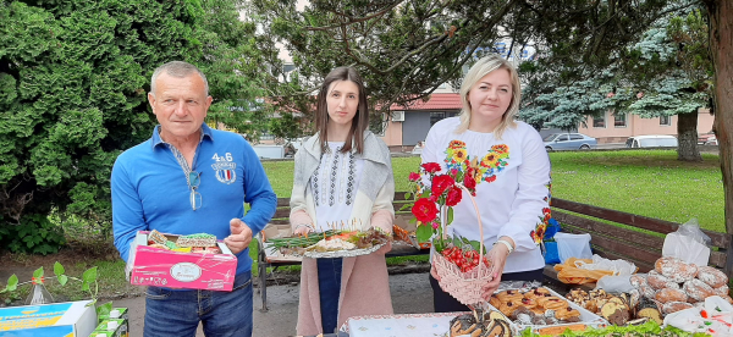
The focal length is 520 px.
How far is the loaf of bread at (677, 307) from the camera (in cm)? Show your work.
Edge pixels: (662, 312), (693, 304)
Actual size ≈ 16.9 cm
Size in the image = √((693 - 662)² + (312 - 304)²) = 32 px
Distance from the camera = focal length × actual size / size in the image = 520 × 16.9 / 32 = 274.6 cm
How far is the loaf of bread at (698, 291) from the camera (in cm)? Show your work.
Edge pixels: (685, 282), (710, 296)
Actual size ≈ 18.5 cm
Size in the image = √((710 - 685)² + (296 - 282)²) = 29 px
Distance from the camera = focal length × actual size / size in the image = 520 × 18.5 / 29 = 331.7 cm
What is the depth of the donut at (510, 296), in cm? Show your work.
Edge pixels: (494, 296), (522, 294)
Actual size ≈ 12.1 cm
Size in the image = √((522 - 494)² + (296 - 294)²) = 28 px
Distance from the camera = focal length × actual size / size in the image = 520 × 12.1 / 28 = 224.7 cm
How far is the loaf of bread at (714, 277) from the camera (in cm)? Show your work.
Edge pixels: (698, 268), (727, 285)
Actual size ≈ 22.6 cm
Size in the image = √((727 - 698)² + (285 - 268)²) = 34 px
Distance from the camera = focal length × actual size / size in the image = 520 × 22.6 / 34 = 345.6 cm
